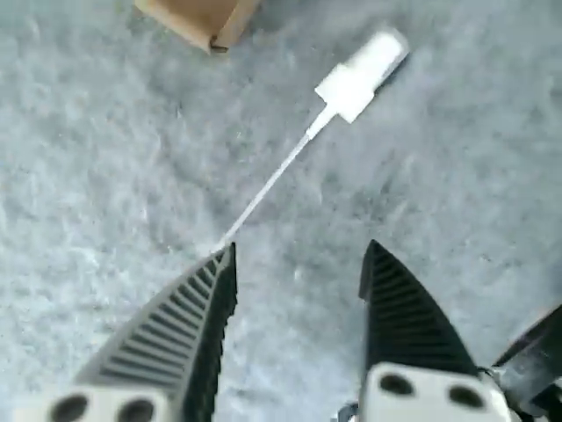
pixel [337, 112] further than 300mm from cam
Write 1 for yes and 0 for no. 0
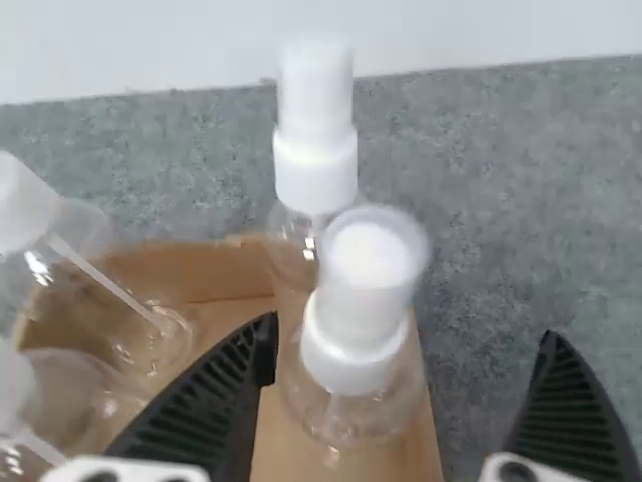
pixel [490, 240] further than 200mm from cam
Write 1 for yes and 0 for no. 1
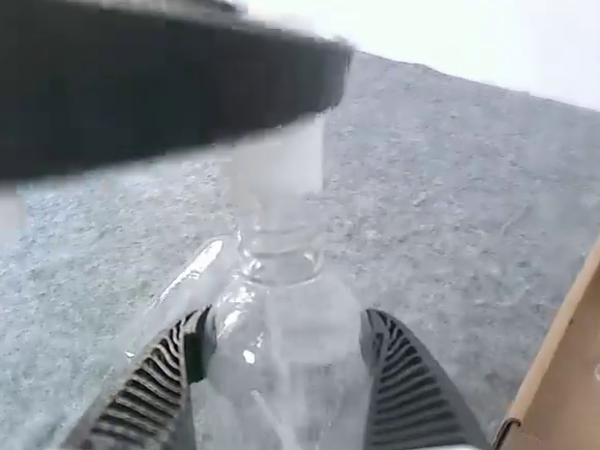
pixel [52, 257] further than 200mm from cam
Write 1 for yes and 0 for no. 1
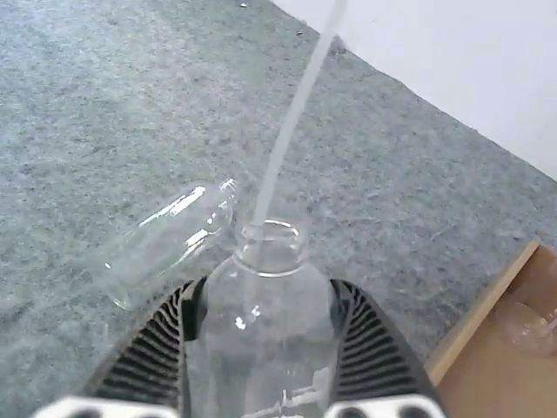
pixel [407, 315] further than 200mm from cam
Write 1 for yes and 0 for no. 1
